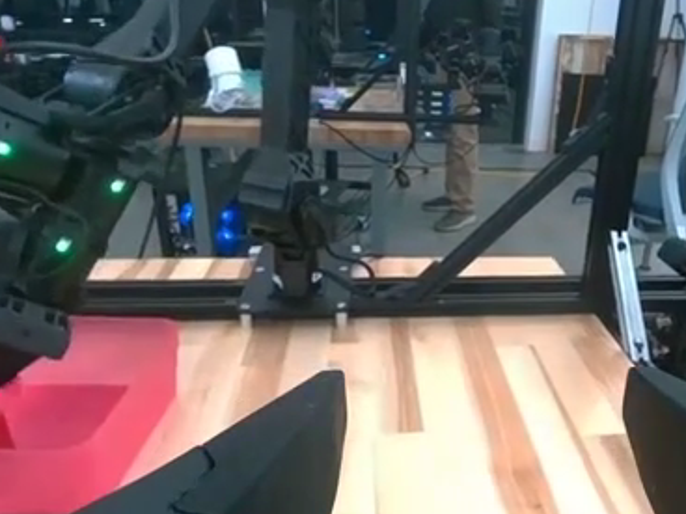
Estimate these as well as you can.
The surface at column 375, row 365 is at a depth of 62.8cm.
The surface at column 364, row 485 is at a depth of 46.4cm.
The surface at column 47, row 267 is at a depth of 47.5cm.
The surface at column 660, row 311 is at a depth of 72.2cm.
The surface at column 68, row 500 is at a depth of 44.0cm.
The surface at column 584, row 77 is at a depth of 431.0cm.
